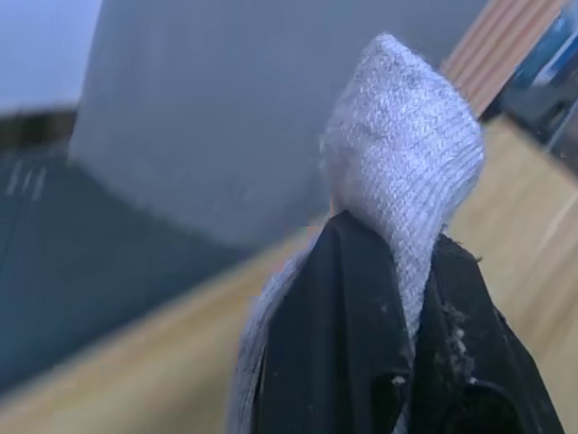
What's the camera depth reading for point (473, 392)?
6 cm
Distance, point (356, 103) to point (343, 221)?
2 cm
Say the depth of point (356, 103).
9 cm
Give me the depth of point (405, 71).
9 cm
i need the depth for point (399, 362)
6 cm
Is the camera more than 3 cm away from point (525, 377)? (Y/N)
Y
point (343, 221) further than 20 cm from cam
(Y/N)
N
